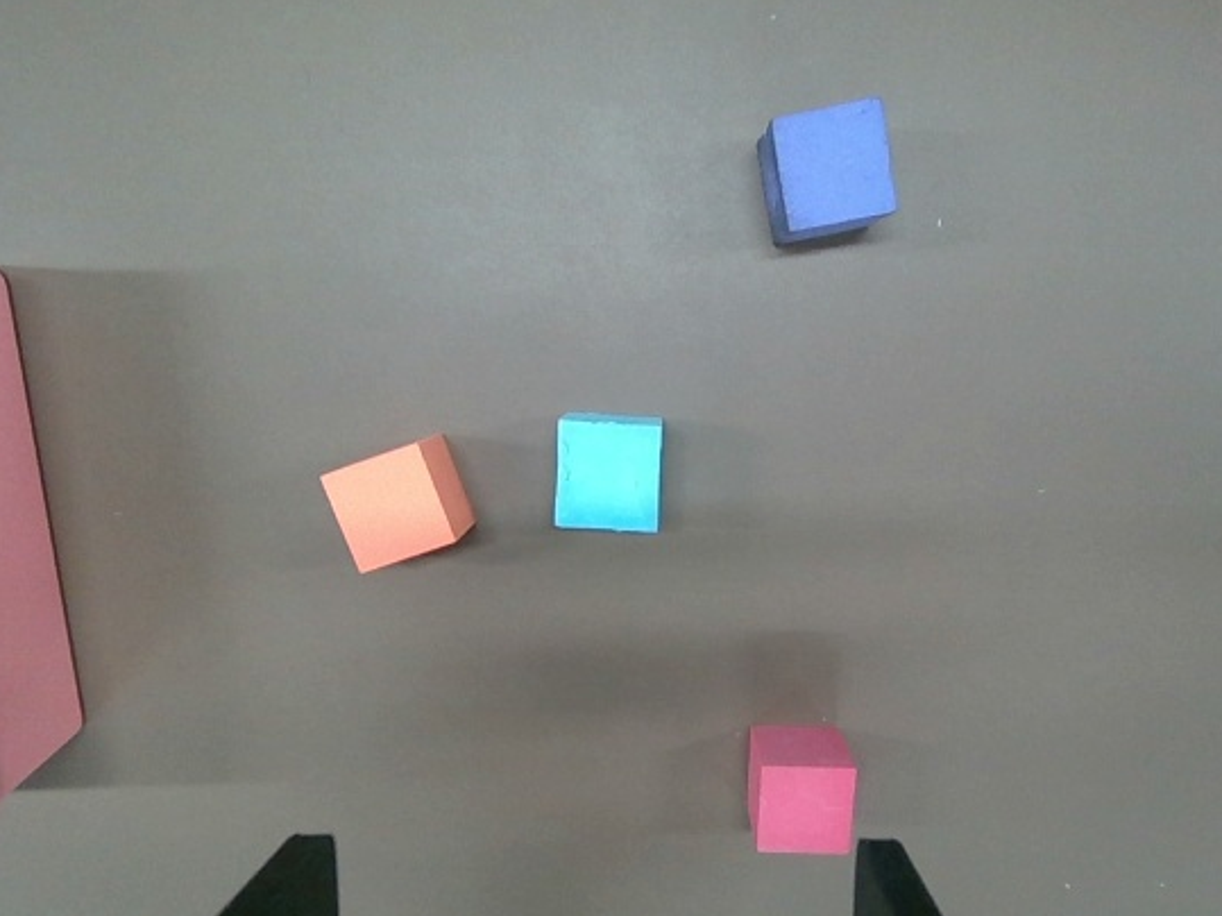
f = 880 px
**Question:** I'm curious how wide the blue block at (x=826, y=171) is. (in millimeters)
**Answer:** Maybe 69 mm.

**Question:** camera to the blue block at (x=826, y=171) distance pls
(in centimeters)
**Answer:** Looks like 46 cm.

